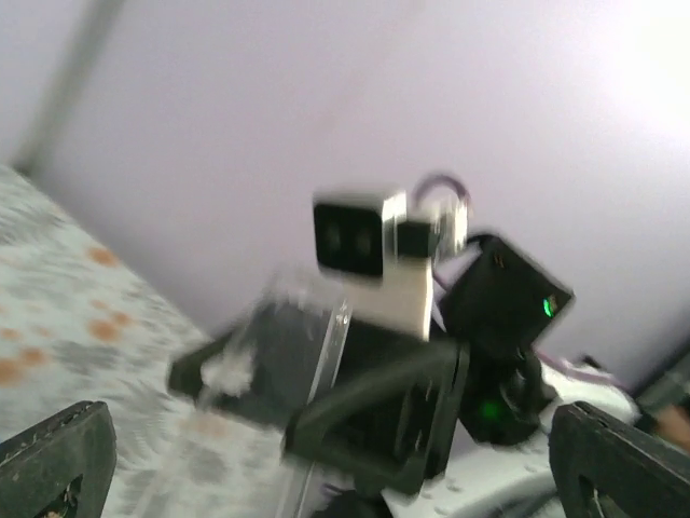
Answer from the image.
Operator: What is the range offset of the point at [74, 230] behind the point at [678, 175]? Answer in cm.
Robot: Approximately 13.2cm.
Operator: What is the range offset of the point at [156, 117] behind the point at [119, 479]? Answer in cm.
Robot: Approximately 29.5cm.
Operator: What is the range offset of the point at [426, 176] behind the point at [495, 401]? Answer in cm.
Robot: Approximately 37.9cm.
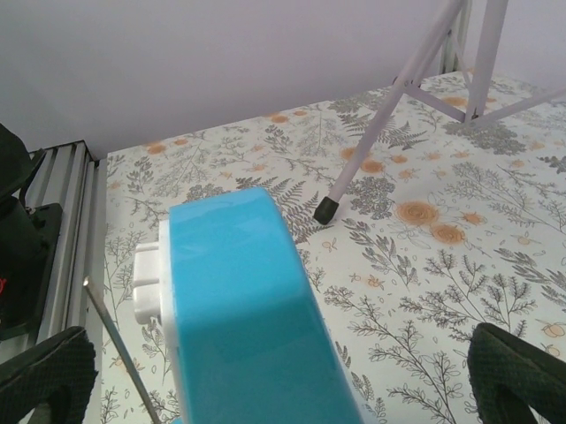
Operator: What is the range offset of the point at [497, 129] behind the point at [433, 320]? Answer in cm.
Robot: Approximately 24.2cm.
Operator: What is the range offset of the point at [283, 102] behind the point at [63, 116]? Answer in cm.
Robot: Approximately 10.6cm.
